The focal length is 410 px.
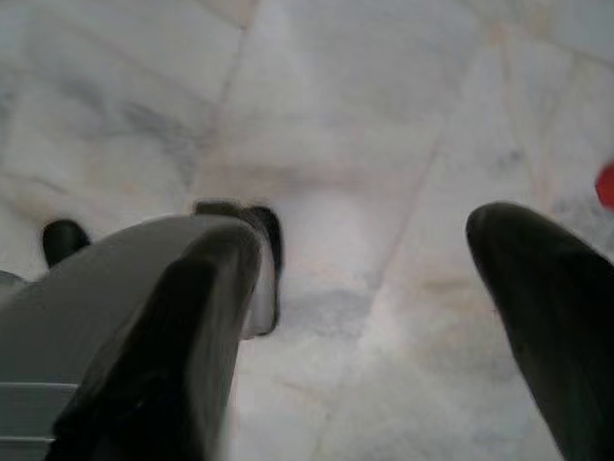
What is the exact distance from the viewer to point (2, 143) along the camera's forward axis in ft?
1.902

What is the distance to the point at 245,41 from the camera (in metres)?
0.585

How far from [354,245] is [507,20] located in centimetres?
41.2

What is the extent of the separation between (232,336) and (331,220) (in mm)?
554

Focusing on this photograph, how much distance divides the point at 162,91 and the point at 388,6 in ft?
1.159

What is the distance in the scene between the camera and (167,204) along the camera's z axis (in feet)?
1.993

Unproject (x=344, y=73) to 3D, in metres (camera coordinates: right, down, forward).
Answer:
(0.055, -0.231, 0.602)

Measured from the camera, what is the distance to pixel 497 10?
0.610 metres

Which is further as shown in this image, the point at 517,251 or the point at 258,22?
the point at 258,22

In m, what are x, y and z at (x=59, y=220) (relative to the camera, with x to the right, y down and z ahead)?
(-0.367, -0.014, 0.600)

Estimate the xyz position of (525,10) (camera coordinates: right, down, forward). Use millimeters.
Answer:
(330, -333, 614)

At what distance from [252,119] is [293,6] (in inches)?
6.76

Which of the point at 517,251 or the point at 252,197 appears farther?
the point at 252,197

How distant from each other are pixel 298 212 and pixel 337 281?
12.4cm

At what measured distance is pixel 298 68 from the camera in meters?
0.596

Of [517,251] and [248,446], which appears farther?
[248,446]

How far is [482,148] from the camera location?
0.636 m

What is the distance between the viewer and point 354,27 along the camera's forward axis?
595 mm

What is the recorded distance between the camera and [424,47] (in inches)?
23.92

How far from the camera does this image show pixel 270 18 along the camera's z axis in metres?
0.583

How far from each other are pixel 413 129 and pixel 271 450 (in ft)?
1.853
